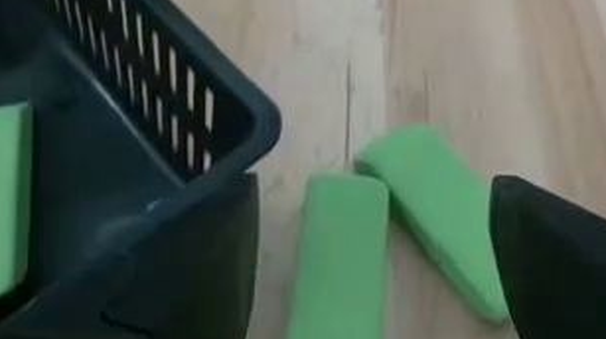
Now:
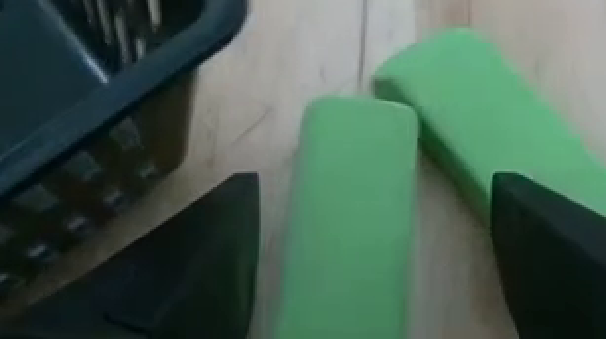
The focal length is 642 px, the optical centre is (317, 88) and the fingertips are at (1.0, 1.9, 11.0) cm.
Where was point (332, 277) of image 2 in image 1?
[330, 303]
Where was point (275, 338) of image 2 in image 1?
out of view
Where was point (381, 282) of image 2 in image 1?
[364, 308]
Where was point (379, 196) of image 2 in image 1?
[362, 247]
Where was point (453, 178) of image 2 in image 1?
[414, 234]
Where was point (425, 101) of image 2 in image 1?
[394, 178]
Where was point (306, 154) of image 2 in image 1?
[308, 216]
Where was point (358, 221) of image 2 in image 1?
[347, 265]
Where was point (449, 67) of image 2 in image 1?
[410, 152]
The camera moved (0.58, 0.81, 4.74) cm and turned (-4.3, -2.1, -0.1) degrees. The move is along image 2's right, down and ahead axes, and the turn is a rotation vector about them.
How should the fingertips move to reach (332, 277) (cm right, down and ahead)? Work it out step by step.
In image 1: (330, 303)
Lens distortion: small
With the camera's turn undone = (330, 303) rotated by (4.3, 2.1, 0.1) degrees = (353, 251)
Disparity in y = 251 - 277 = -26 px
Pixels from centre = 251 - 88 = 163 px
Depth = (focal length · move down - pixels from centre · move ahead) / disparity = (642 · 0.81 - 163 · 4.74) / (-26) = (520.02 - 772.62) / (-26) = -252.6 / (-26) = 9.7 cm
Right of the camera = (x - centre x) · depth / focal length = (332 - 317) · 9.7 / 642 = 0.2 cm
Down from the camera = (y - centre y) · depth / focal length = (277 - 88) · 9.7 / 642 = 2.9 cm
From the fingertips = (right, down, depth) - fingertips = (0.2, 2.9, 9.7) - (1.0, 1.9, 11.0) = (-0.8, 1.0, -1.3) cm
Between the fingers? yes
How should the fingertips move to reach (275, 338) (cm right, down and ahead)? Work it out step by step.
In image 1: out of view, so can't triangulate
Depth by eye ≈ 9.9 cm
Right of the camera = (x - centre x) · depth / focal length = (275 - 317) · 9.9 / 642 = -0.6 cm
Down from the camera = (y - centre y) · depth / focal length = (338 - 88) · 9.9 / 642 = 3.9 cm
From the fingertips = (right, down, depth) - fingertips = (-0.6, 3.9, 9.9) - (1.0, 1.9, 11.0) = (-1.6, 2.0, -1.1) cm
Between the fingers? maybe
